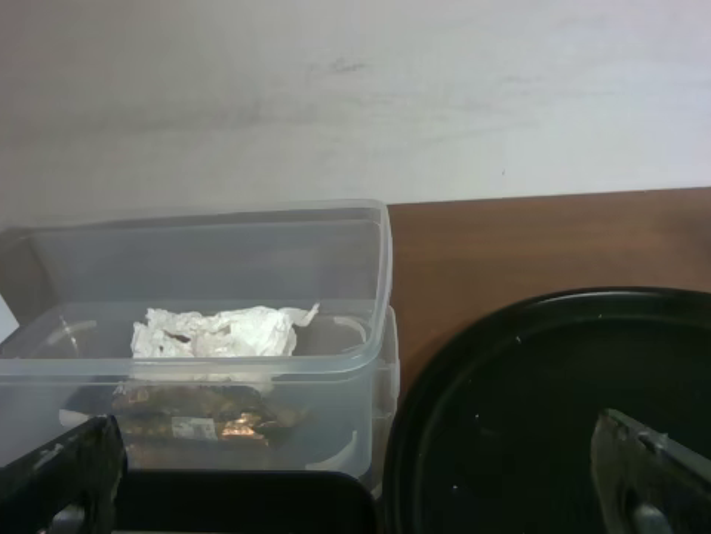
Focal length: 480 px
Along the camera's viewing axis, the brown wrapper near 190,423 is 10 inches out.
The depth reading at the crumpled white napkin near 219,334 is 14 inches.
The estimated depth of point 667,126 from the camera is 22 inches.
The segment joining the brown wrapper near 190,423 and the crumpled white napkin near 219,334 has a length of 4 inches.
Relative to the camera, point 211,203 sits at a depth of 25 inches.
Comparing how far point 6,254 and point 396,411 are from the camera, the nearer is point 396,411.
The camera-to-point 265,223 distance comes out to 15 inches.
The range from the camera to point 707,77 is 21 inches.
